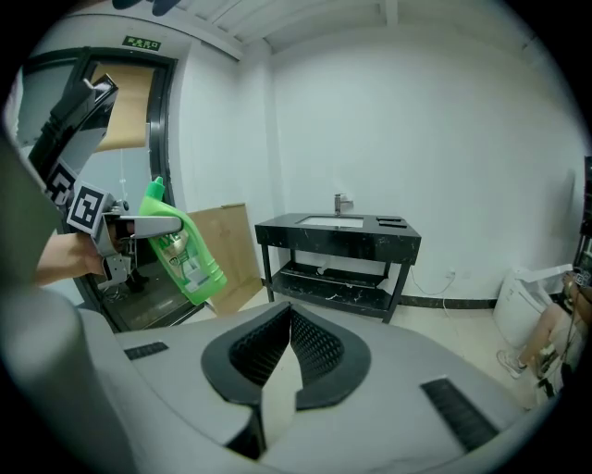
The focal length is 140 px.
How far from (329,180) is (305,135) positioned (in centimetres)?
46.2

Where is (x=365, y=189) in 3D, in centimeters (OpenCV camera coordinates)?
(57.0, -35.4, 99.7)

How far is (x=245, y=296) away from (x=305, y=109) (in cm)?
189.0

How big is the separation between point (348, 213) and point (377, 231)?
0.522m

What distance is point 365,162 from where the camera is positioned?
0.933 meters

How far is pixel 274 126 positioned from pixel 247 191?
0.672m

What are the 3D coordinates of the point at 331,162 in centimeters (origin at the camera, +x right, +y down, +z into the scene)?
(31.5, -59.2, 105.3)

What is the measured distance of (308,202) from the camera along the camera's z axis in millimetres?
1257

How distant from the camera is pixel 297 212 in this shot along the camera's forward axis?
134.6cm

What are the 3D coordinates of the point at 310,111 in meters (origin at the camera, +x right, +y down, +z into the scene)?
(0.149, -1.067, 0.978)

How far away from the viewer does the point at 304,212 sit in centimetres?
130.8

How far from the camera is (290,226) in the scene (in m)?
0.852

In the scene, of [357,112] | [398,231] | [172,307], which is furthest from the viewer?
[172,307]

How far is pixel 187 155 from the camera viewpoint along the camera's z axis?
791 mm

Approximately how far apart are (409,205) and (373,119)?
27.73 inches

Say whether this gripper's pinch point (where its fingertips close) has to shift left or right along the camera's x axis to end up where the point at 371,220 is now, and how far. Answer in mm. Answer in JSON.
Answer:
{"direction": "right", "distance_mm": 522}

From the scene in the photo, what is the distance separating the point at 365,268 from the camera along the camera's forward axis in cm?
113.5

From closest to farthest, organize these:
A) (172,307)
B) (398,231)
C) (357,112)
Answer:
(398,231) < (357,112) < (172,307)

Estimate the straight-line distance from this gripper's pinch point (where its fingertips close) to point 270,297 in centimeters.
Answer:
119.7

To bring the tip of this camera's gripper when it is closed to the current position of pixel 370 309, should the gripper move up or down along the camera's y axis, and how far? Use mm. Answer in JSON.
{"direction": "down", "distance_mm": 418}

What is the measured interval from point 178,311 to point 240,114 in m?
2.025

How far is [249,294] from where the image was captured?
139.7 centimetres

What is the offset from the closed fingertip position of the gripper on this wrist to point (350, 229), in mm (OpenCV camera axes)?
(308, -81, 601)

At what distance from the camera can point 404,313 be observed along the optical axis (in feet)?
3.232

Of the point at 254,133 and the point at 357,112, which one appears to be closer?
the point at 357,112

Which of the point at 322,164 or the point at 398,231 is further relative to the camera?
the point at 322,164

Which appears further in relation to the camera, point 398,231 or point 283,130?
point 283,130
